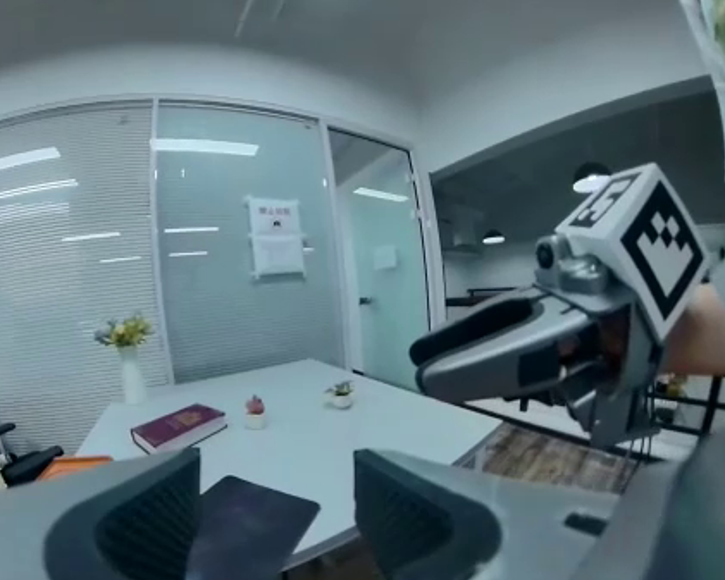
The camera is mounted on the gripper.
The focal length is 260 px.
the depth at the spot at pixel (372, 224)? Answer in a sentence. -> Along the camera's viewing axis, the spot at pixel (372, 224) is 2.74 m out.
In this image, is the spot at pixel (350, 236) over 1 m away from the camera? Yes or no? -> yes
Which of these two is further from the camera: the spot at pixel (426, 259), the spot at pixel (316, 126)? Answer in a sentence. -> Of the spot at pixel (426, 259) and the spot at pixel (316, 126), the one farther from the camera is the spot at pixel (426, 259).
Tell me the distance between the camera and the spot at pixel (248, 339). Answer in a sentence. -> The spot at pixel (248, 339) has a depth from the camera of 1.31 m.
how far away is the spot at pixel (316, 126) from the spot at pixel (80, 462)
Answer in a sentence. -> The estimated distance from the spot at pixel (316, 126) to the spot at pixel (80, 462) is 2.14 m.
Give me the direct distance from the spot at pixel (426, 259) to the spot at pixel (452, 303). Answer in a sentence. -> The direct distance between the spot at pixel (426, 259) and the spot at pixel (452, 303) works out to 0.56 m.
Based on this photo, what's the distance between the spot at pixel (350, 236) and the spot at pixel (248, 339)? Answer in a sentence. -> From the spot at pixel (350, 236) to the spot at pixel (248, 339) it is 1.88 m.
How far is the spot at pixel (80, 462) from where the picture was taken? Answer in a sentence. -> From the viewpoint of this photo, the spot at pixel (80, 462) is 0.23 m away.
